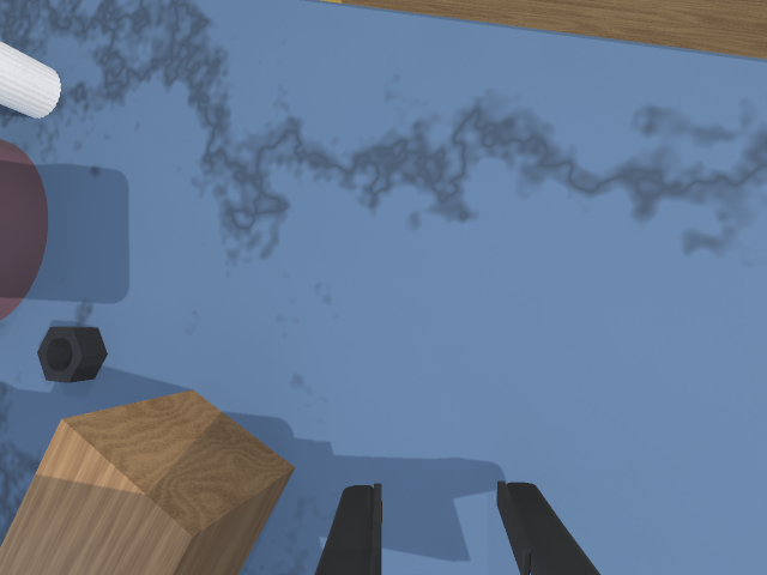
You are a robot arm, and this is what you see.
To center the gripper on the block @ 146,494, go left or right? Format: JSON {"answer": "left"}
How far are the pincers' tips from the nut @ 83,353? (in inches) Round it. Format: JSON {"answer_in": 4}
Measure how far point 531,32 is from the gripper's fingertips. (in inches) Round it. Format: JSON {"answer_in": 4}
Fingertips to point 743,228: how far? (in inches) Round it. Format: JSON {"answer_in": 3}
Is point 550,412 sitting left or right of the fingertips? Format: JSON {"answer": "right"}
